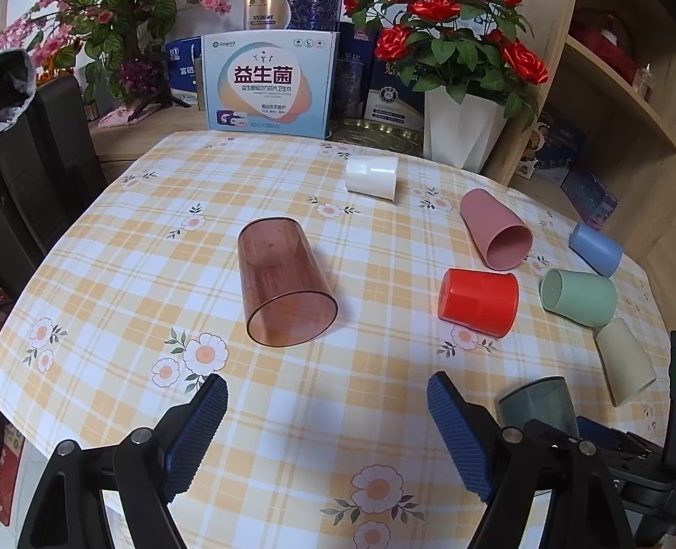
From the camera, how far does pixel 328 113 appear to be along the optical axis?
541 mm

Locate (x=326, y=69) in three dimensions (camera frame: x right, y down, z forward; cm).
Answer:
(-1.7, -39.0, 46.4)

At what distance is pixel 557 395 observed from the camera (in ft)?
0.62

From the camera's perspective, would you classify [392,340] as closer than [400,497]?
No

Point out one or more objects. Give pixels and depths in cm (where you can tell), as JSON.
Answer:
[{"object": "clear brown cup", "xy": [279, 283]}, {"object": "rose vase", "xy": [462, 125], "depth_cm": 43.0}, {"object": "black chair", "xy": [25, 177]}]

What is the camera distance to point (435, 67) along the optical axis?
37.1cm

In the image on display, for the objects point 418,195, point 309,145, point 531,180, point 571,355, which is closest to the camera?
point 571,355

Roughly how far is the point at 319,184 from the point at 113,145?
600mm

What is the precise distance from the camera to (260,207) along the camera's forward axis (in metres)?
0.35

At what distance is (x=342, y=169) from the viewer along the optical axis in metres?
0.44

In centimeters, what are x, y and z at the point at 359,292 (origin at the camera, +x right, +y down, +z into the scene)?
(2.1, 1.8, 28.6)

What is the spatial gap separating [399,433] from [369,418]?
2.6 centimetres

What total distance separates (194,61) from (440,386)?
0.92 metres

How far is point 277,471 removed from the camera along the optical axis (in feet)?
0.56

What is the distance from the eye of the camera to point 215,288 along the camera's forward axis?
0.27m

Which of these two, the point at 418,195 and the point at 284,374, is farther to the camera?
the point at 418,195

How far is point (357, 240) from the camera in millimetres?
337

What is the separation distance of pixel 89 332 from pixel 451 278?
35.2cm
